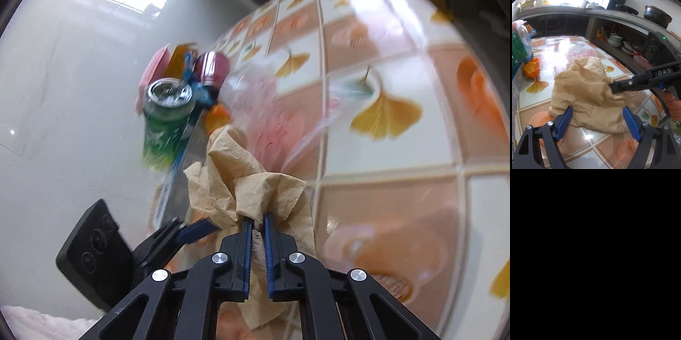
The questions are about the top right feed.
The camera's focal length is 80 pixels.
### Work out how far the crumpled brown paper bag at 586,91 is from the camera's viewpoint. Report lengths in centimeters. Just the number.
11.1

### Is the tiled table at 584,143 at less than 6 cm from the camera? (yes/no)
No.

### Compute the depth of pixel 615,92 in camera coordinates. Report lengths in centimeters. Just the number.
13.2

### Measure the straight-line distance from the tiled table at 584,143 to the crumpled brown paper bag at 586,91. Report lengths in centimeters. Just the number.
7.5

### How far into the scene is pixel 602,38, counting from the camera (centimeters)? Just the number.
89.8

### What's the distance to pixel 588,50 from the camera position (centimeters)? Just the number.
30.5

